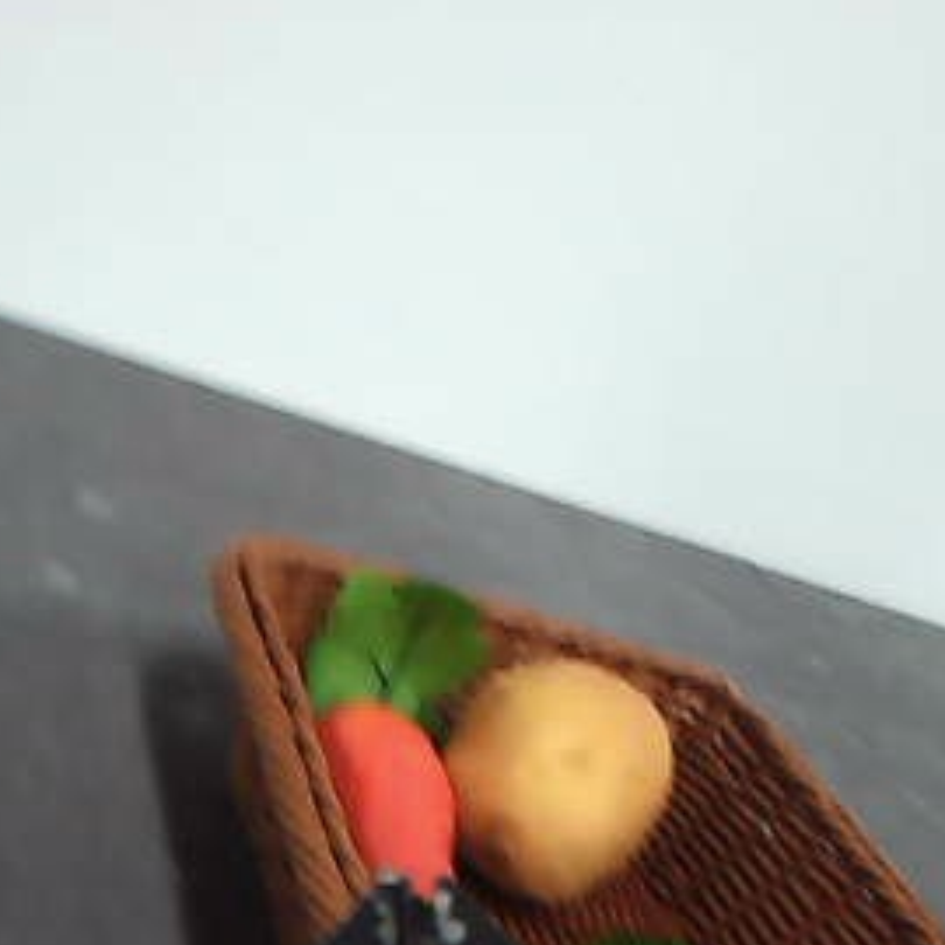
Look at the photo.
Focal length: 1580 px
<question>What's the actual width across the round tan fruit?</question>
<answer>5.7 cm</answer>
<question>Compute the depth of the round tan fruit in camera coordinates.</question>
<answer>41.9 cm</answer>
